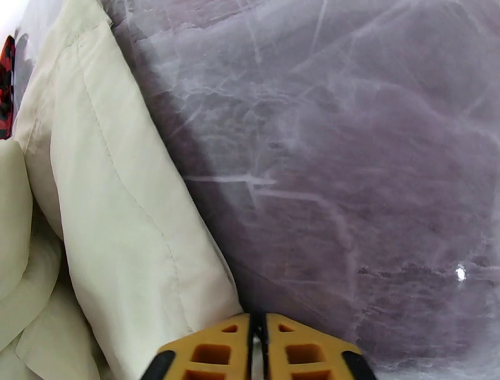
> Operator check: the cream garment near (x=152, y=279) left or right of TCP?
Left.
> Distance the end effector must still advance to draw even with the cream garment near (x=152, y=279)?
Approximately 0.8 cm.
